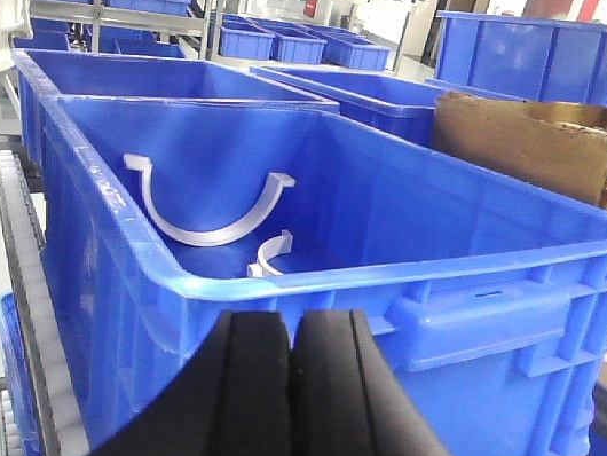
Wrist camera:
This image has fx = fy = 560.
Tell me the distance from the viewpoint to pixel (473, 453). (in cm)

35.7cm

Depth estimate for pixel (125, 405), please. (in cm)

29.2cm

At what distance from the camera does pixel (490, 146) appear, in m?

0.697m

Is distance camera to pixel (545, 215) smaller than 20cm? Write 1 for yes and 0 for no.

0

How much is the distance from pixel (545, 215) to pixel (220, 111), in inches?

13.9in

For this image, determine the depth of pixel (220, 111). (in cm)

62.1cm

